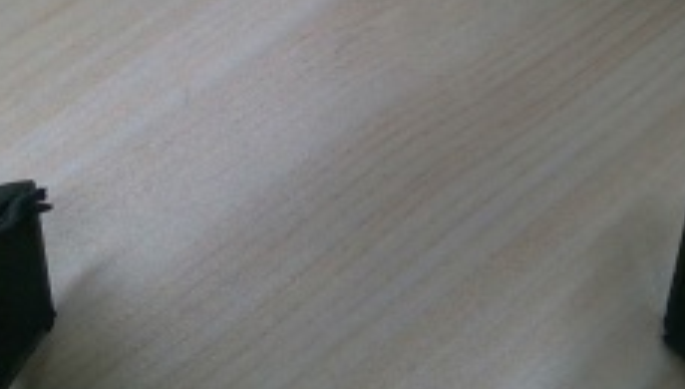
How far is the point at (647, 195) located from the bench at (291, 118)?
My estimate is 62 mm.
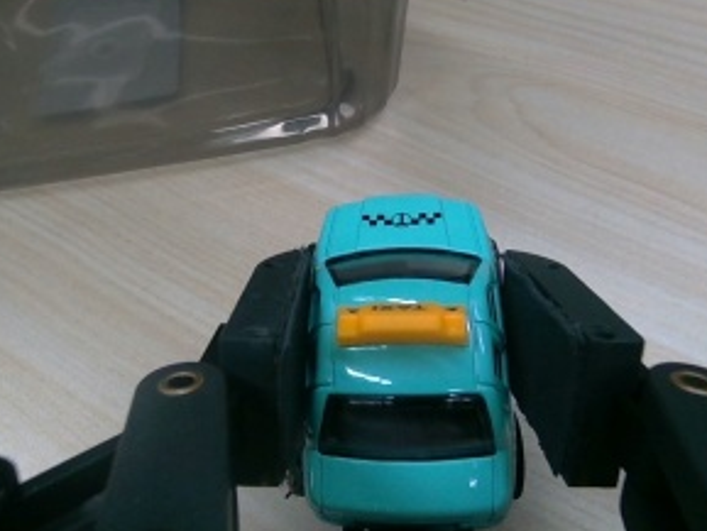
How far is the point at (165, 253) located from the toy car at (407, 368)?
My estimate is 97 mm.
